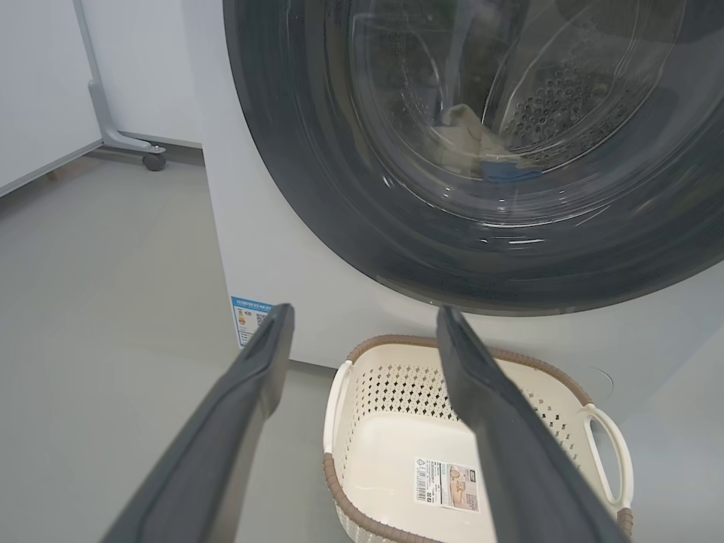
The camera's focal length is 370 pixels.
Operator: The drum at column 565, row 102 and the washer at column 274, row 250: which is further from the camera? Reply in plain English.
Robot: The washer is the more distant one.
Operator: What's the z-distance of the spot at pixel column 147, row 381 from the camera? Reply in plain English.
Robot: Depth: 55.8 centimetres.
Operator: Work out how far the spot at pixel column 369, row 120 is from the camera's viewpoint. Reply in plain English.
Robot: That's 34.2 centimetres.
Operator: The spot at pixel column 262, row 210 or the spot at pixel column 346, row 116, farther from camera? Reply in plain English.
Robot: My answer is the spot at pixel column 262, row 210.
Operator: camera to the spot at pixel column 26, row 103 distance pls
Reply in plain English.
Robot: 82.8 centimetres from the camera.
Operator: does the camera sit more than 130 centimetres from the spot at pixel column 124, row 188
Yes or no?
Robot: no
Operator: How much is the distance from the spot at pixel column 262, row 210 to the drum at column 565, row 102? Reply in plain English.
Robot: About 32.7 centimetres apart.
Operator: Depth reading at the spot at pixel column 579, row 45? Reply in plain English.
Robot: It's 31.4 centimetres away.
